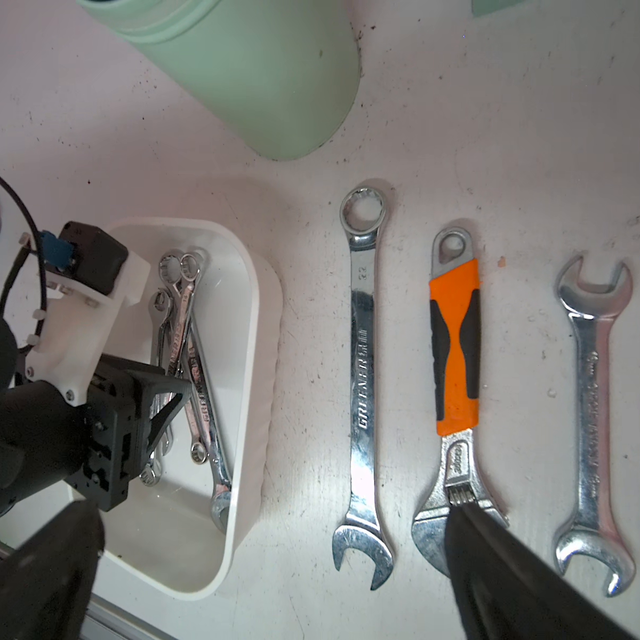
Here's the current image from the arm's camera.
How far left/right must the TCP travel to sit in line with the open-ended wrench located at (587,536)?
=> right 6.8 in
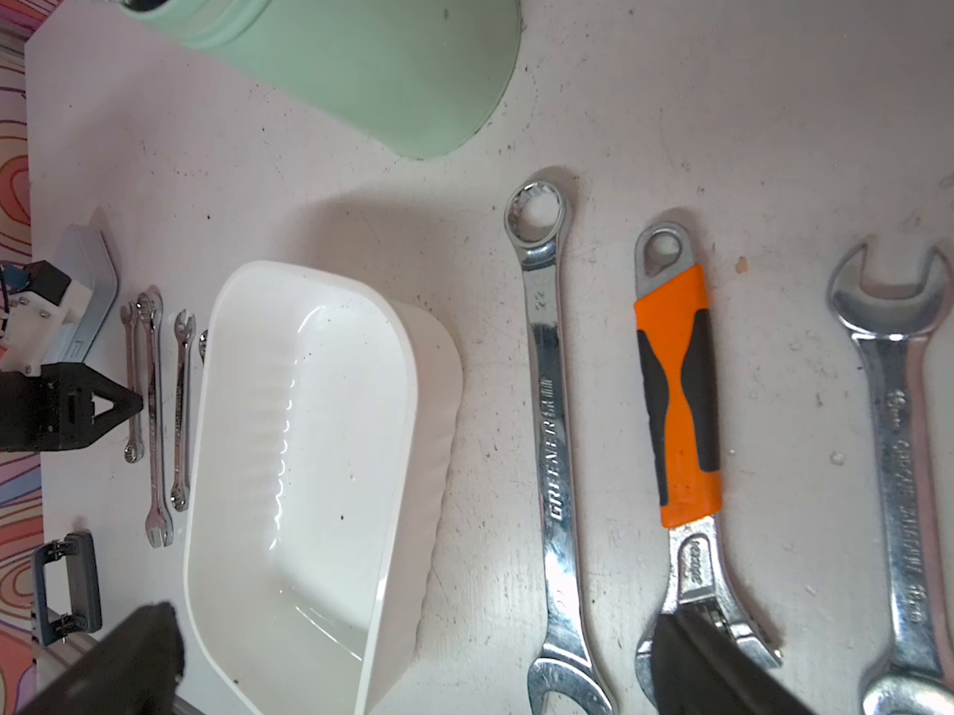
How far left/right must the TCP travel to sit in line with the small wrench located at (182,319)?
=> left 9.0 in
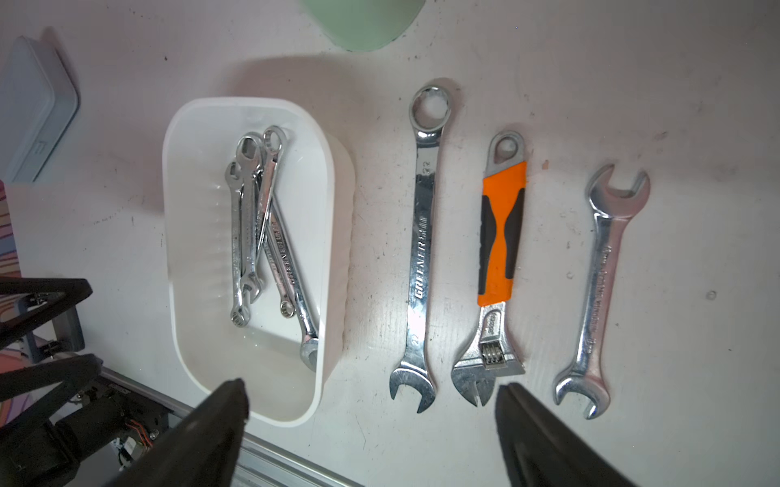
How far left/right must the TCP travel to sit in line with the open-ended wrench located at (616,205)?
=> right 6.3 in
